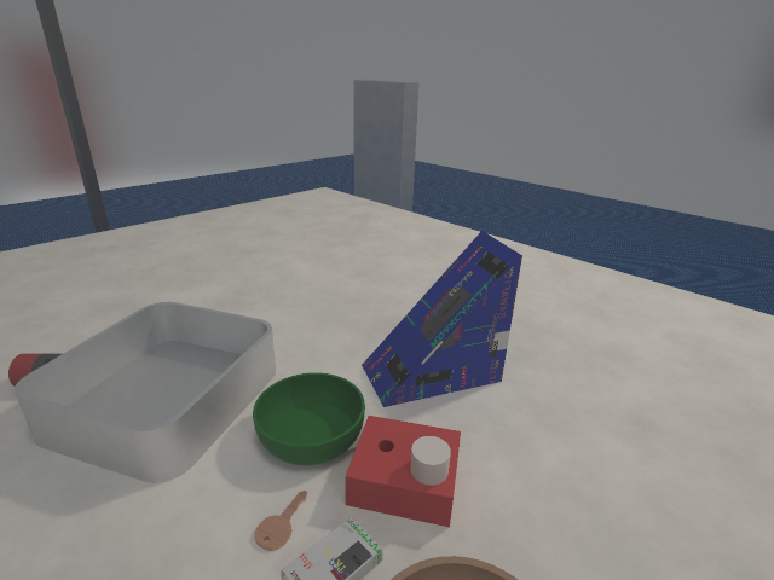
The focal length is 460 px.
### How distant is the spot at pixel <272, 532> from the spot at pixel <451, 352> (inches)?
~8 inches.

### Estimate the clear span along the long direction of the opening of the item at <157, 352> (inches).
~6 inches.

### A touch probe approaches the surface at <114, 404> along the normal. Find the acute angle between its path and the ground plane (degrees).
~90 deg.

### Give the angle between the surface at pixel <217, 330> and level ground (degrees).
~90 deg.

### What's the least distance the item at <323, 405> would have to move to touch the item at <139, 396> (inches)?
~1 inch.

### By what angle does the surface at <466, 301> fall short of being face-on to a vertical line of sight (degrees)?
~47 deg.

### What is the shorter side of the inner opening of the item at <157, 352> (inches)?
~6 inches.

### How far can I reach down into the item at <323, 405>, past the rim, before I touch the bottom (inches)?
~1 inch.

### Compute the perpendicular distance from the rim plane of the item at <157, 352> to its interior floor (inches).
~2 inches.

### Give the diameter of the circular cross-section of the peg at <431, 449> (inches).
~1 inch.

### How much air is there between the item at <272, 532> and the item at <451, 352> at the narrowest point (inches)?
~5 inches.

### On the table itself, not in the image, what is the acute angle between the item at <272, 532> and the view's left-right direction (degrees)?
~63 deg.

